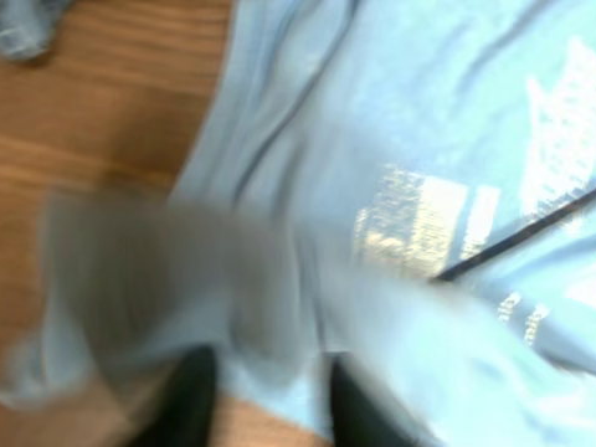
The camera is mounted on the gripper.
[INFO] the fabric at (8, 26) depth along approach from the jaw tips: 11 cm.
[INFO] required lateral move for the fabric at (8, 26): Left.
